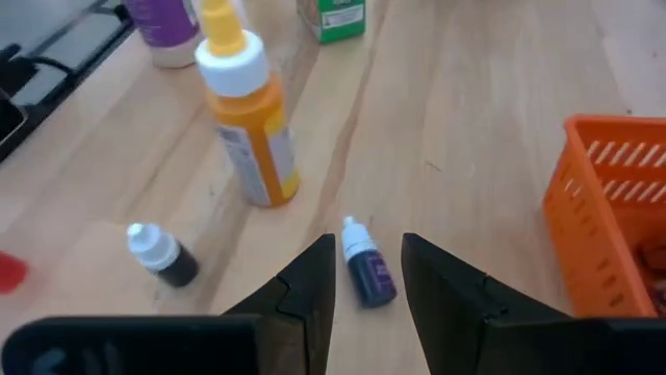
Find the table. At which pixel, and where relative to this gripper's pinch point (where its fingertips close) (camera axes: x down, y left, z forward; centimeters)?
(500, 63), offset (-12.1, -12.5, 16.5)

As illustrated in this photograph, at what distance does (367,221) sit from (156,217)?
12.6cm

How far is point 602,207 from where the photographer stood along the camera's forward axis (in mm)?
131

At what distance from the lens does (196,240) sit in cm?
19.1

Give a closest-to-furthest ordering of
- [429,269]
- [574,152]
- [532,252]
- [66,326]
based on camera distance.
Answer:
[66,326] < [429,269] < [574,152] < [532,252]

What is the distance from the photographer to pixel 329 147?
0.228 meters

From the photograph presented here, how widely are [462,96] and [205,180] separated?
0.636 ft

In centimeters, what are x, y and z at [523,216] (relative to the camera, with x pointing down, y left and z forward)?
(1.6, -10.9, 19.4)

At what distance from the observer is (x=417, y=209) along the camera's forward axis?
0.199 metres

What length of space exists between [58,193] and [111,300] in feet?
0.298

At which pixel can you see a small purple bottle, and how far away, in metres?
(367, 268), 0.162 metres

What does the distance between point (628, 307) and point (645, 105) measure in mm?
202

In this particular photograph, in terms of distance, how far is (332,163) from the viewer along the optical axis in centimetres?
22.0

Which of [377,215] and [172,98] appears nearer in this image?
[377,215]

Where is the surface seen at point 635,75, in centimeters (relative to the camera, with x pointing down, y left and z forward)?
(-8.8, -23.5, 26.1)

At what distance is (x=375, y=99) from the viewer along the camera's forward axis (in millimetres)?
254

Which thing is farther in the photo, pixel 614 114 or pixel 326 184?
pixel 614 114

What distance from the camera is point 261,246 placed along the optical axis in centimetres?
18.8

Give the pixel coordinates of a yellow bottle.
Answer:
(248, 103)

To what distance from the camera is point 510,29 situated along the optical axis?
301mm
